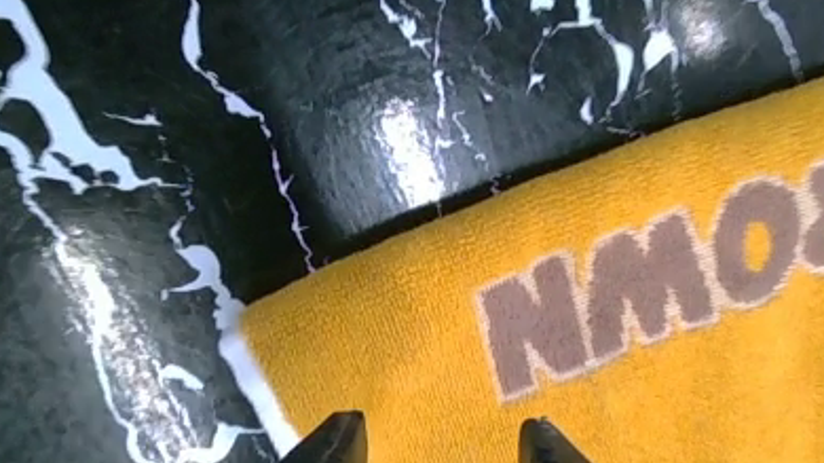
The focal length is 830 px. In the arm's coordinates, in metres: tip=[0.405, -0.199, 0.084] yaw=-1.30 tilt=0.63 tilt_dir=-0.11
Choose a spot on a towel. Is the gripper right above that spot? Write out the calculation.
Towel: pixel (814, 313)
Where the gripper would land: (387, 352)
Error right in the image ≈ 0.126 m
Error up in the image ≈ 0.000 m
Image right, in the arm's axes = (cos(yaw), sin(yaw)) = (cos(-1.30), sin(-1.30)) = (0.267, -0.964)
Image up, in the arm's axes = (-sin(yaw), cos(yaw)) = (0.964, 0.267)
Move = error right × image right + error up × image up = 0.126 × (0.267, -0.964) + 0.000 × (0.964, 0.267) = (0.034, -0.121) m
Target = tip + move = (0.405, -0.199) + (0.034, -0.121) = (0.439, -0.320) m
Distance to move = √(0.034² + (-0.121)²) = 0.126 m
Lined up (within 0.02 m)? 0.126 ≥ 0.02, so no
